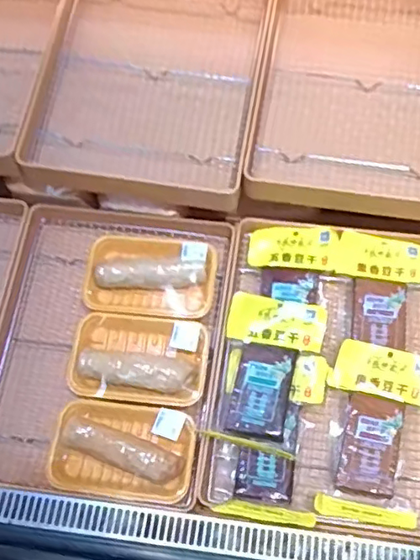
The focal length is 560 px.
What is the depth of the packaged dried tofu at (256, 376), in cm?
71.2
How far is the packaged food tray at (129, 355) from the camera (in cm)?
73.9
